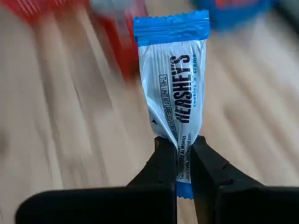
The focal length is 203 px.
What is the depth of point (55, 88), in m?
0.292
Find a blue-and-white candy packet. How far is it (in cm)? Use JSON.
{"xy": [173, 81], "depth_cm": 9.2}
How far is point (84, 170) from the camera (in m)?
0.246
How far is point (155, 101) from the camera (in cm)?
9.6
